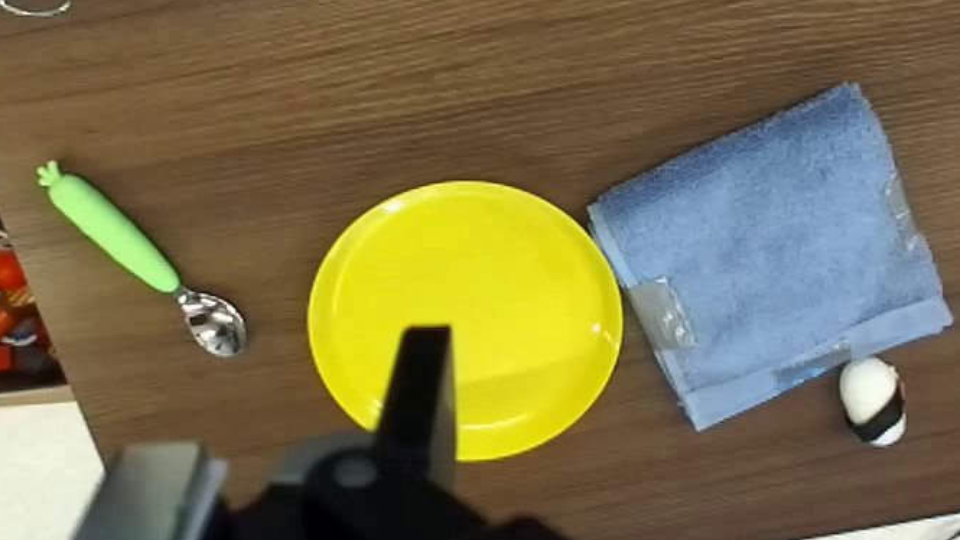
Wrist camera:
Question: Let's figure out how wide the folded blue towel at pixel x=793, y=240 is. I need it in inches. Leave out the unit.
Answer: 6.7

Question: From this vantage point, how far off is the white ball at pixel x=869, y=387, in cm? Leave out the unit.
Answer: 65.5

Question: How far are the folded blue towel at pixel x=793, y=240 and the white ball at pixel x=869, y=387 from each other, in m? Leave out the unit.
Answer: 0.114

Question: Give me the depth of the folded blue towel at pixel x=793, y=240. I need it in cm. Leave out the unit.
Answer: 61.6

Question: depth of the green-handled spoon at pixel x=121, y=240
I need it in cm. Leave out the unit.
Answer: 58.9

